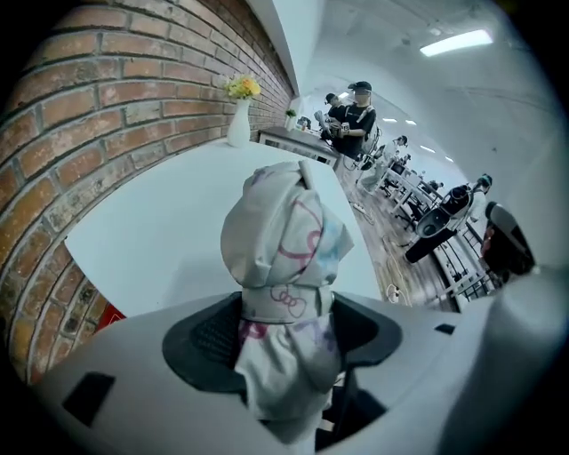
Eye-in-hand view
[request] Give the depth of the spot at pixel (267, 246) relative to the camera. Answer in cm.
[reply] I'd say 6.7 centimeters.
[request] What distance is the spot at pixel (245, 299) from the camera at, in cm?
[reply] The camera is 7.6 centimeters from the spot at pixel (245, 299).
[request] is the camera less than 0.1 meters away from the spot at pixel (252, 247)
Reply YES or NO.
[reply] YES
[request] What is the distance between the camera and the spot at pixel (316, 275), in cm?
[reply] 7.0 centimeters from the camera.
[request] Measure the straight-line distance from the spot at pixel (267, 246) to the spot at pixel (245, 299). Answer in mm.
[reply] Approximately 40 millimeters.
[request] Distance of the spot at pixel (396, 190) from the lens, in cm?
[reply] 352.7 centimeters or so.
